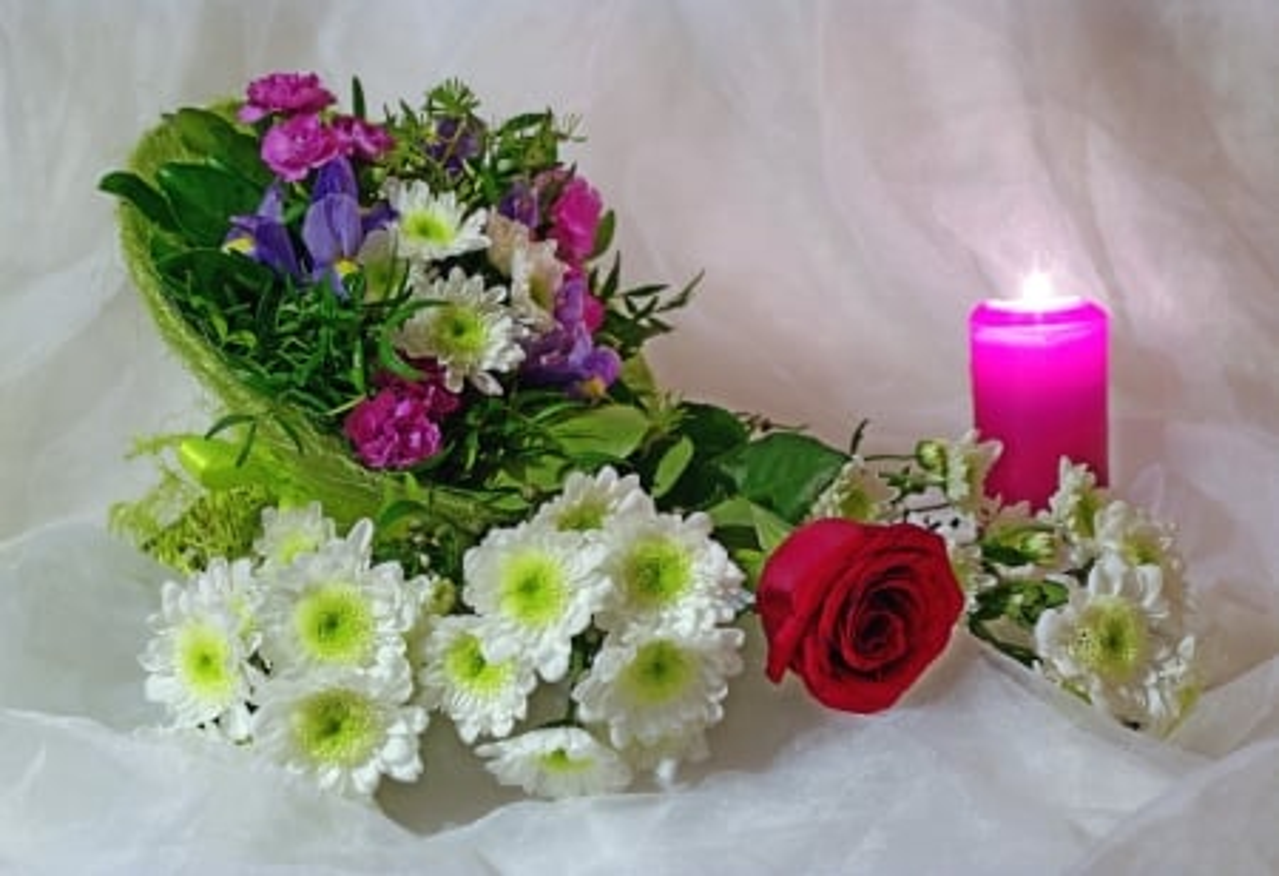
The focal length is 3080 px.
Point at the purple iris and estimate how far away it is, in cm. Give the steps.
Position in the image: (336, 223)
Edges: (333, 288), (342, 157)
Size in the image = sqrt((342 - 333)^2 + (288 - 157)^2) = 131 px
True size ≈ 5.4 cm
Depth = focal length * true size / size in the image = 3080 * 5.4 / 131 = 127.0 cm
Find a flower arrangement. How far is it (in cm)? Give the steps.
Position in the image: (538, 476)
Edges: (129, 263), (1178, 715)
Size in the image = sqrt((1178 - 129)^2 + (715 - 263)^2) = 1142 px
True size ≈ 46.2 cm
Depth = focal length * true size / size in the image = 3080 * 46.2 / 1142 = 124.6 cm
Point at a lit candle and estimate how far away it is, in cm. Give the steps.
Position in the image: (1038, 388)
Edges: (1035, 274), (1041, 504)
Size in the image = sqrt((1041 - 1035)^2 + (504 - 274)^2) = 230 px
True size ≈ 10.9 cm
Depth = focal length * true size / size in the image = 3080 * 10.9 / 230 = 146.0 cm
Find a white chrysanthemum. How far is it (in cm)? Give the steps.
Position in the image: (206, 649)
Edges: (197, 726), (214, 561)
Size in the image = sqrt((214 - 197)^2 + (726 - 561)^2) = 166 px
True size ≈ 6.6 cm
Depth = focal length * true size / size in the image = 3080 * 6.6 / 166 = 122.5 cm
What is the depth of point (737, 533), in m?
1.241
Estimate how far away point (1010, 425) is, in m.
1.459
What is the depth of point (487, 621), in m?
1.182
